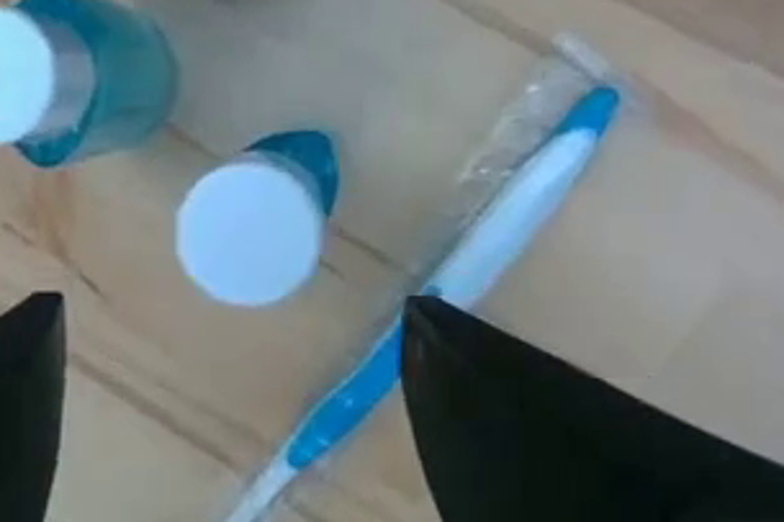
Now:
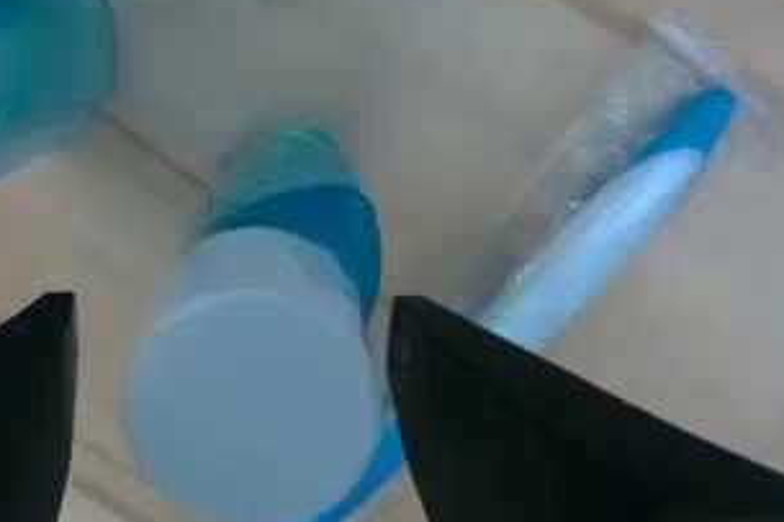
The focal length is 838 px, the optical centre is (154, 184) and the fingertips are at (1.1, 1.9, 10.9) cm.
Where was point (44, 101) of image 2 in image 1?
[126, 102]
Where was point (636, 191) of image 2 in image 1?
[551, 162]
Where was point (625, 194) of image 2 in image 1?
[544, 164]
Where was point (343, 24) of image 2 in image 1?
[332, 50]
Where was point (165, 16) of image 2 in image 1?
[205, 50]
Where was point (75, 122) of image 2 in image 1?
[146, 125]
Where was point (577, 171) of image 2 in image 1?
[507, 149]
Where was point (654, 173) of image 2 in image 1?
[563, 148]
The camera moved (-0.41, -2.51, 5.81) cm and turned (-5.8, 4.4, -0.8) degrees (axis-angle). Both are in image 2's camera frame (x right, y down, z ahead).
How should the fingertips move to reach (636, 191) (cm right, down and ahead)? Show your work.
In image 1: (551, 162)
Lens distortion: small
Corrected for the turn = (551, 162) rotated by (5.8, -4.4, 0.8) degrees = (478, 84)
Disparity in x = 478 − 636 = -158 px
Pixels from centre = 478 − 154 = 324 px
Depth = (focal length × move right − pixels from centre × move ahead) ÷ disparity = (838 × (-0.41) − 324 × 5.81) ÷ (-158) = (-343.58 − 1882.44) ÷ (-158) = -2226.02 ÷ (-158) = 14.1 cm
Right of the camera = (x − centre x) × depth ÷ focal length = (636 − 154) × 14.1 ÷ 838 = 8.1 cm
Down from the camera = (y − centre y) × depth ÷ focal length = (191 − 184) × 14.1 ÷ 838 = 0.1 cm
Offset = (right, down, depth) − fingertips = (8.1, 0.1, 14.1) − (1.1, 1.9, 10.9) = (7.0, -1.8, 3.2) cm
Between the fingers? no
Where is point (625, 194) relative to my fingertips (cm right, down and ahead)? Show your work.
In image 1: (544, 164)
Lens distortion: small
Corrected for the turn = (544, 164) rotated by (5.8, -4.4, 0.8) degrees = (471, 85)
Disparity in x = 471 − 625 = -154 px
Pixels from centre = 471 − 154 = 317 px
Depth = (focal length × move right − pixels from centre × move ahead) ÷ disparity = (838 × (-0.41) − 317 × 5.81) ÷ (-154) = (-343.58 − 1841.77) ÷ (-154) = -2185.35 ÷ (-154) = 14.2 cm
Right of the camera = (x − centre x) × depth ÷ focal length = (625 − 154) × 14.2 ÷ 838 = 8.0 cm
Down from the camera = (y − centre y) × depth ÷ focal length = (194 − 184) × 14.2 ÷ 838 = 0.2 cm
Offset = (right, down, depth) − fingertips = (8.0, 0.2, 14.2) − (1.1, 1.9, 10.9) = (6.9, -1.7, 3.3) cm
Between the fingers? no
